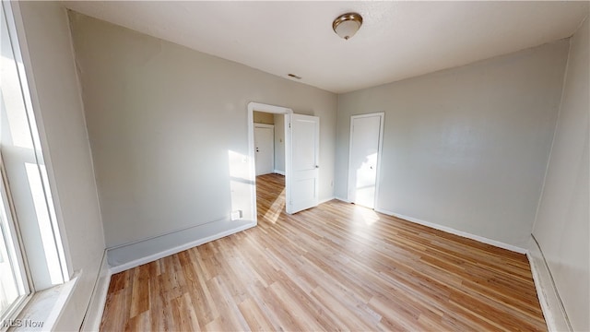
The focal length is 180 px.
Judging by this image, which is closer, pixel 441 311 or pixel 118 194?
pixel 441 311

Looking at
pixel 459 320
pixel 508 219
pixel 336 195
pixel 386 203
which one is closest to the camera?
pixel 459 320

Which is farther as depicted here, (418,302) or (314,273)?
(314,273)

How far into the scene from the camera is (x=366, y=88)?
11.3ft

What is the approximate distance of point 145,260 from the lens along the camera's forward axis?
1974 mm

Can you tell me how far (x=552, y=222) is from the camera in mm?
1651

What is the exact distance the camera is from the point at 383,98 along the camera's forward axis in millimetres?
3217

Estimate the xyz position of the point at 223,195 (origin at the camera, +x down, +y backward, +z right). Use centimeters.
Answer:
(41, -251, -100)

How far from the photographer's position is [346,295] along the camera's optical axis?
1.58 meters

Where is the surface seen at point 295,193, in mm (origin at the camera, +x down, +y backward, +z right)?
(511, -3357, 9)

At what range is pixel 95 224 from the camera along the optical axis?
1.57 meters

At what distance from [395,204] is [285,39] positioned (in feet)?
10.1

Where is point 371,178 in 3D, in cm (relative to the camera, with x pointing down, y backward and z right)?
(24, -352, 150)

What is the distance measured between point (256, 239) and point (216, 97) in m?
1.98

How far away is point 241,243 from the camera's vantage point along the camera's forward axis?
7.90 ft

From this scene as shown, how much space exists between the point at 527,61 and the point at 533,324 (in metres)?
2.58

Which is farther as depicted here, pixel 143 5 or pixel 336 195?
pixel 336 195

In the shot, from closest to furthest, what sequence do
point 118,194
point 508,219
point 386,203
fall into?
point 118,194 → point 508,219 → point 386,203

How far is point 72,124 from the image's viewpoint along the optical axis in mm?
1341

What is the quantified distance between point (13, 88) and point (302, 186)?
3.12m

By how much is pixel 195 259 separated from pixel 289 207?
1.68 m

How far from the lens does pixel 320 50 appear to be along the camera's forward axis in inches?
81.7

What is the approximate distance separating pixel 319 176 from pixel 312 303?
2530mm
